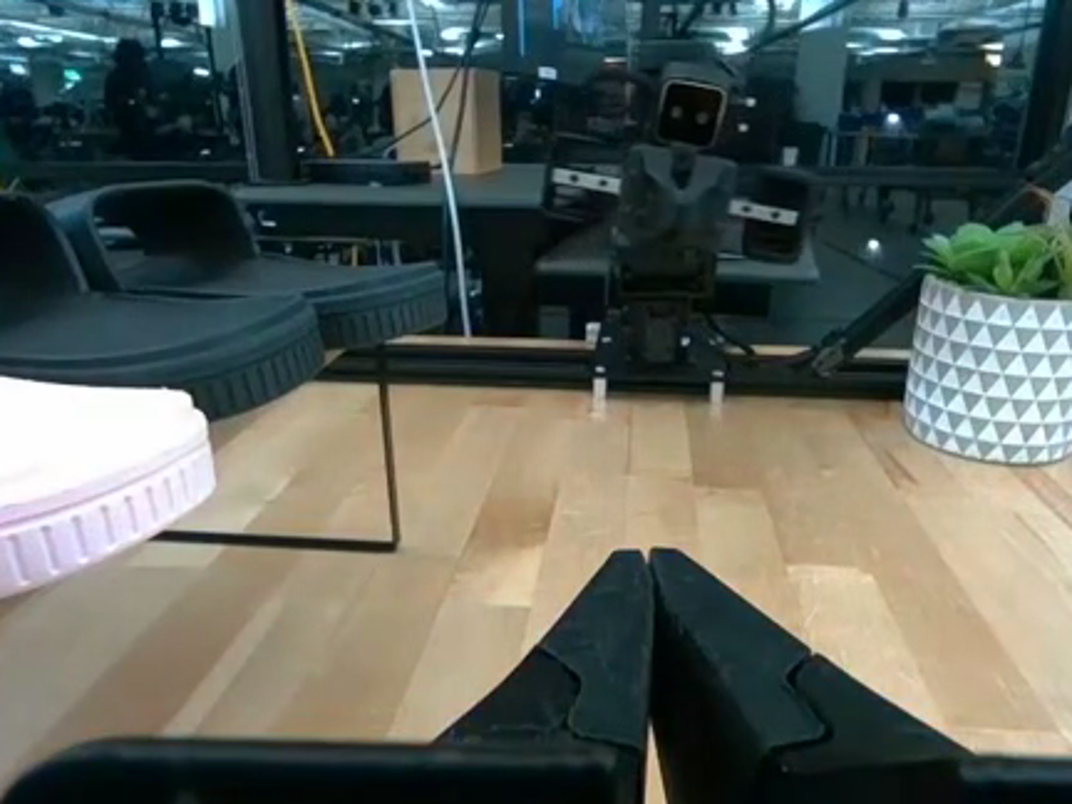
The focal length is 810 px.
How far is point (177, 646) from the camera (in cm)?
39.9
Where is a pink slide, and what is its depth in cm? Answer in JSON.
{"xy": [18, 475], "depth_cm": 15.6}
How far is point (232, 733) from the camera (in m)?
0.338
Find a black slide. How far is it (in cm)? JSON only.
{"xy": [194, 259], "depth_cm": 38.4}
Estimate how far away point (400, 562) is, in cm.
47.6
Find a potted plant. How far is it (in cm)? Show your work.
Location: (1016, 301)
Opposite edges: (991, 461), (1029, 226)
Apparent size = √((1029 - 991)² + (461 - 226)²) = 238 px
Real size ≈ 18.5 cm
Depth = focal length × real size / apparent size = 810 × 18.5 / 238 = 63.0 cm
